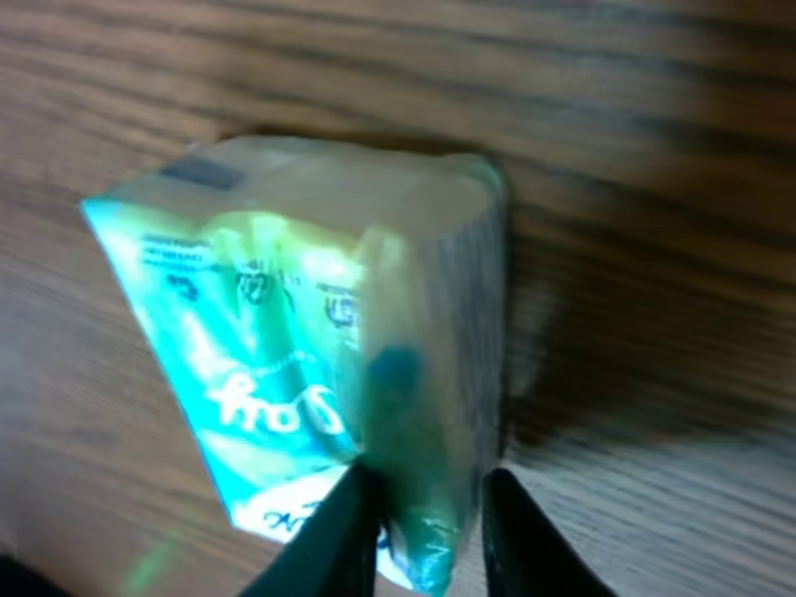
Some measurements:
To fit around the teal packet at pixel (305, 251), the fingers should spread 5.2 centimeters.
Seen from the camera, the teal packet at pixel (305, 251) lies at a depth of 6.0 centimeters.
